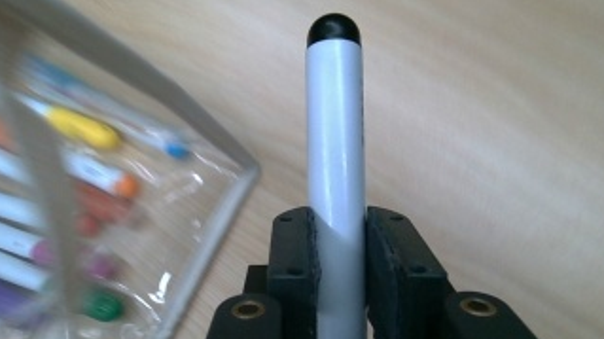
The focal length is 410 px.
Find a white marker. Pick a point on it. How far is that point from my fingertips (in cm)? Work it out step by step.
Where the fingertips would meet: at (334, 236), depth ≈ 11.2 cm
White marker: at (334, 44), depth ≈ 10.6 cm
Ahead = object depth - fingertip depth = 10.6 - 11.2 = -0.6 cm
Right of the fingertips ≈ -0.1 cm
Down from the fingertips ≈ -5.0 cm
Straight-line distance = sqrt(ahead^2 + right^2 + down^2) = sqrt((-0.6)^2 + (-0.1)^2 + (-5.0)^2) = 5.0 cm
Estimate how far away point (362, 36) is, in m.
0.269
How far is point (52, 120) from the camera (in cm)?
26.5
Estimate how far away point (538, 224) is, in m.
0.233
